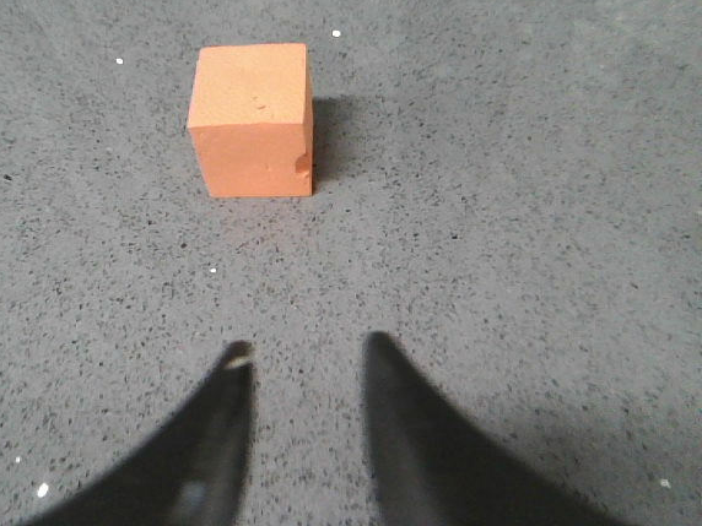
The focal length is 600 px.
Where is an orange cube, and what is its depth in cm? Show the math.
Position in the image: (250, 108)
Opposite edges: (248, 45), (252, 196)
Size in the image = √((252 − 248)² + (196 − 45)²) = 151 px
Actual size ≈ 8.3 cm
Distance = focal length × actual size ÷ size in the image = 600 × 8.3 ÷ 151 = 33.0 cm
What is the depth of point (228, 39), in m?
0.431
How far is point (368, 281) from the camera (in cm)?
31.5
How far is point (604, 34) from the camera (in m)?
0.405
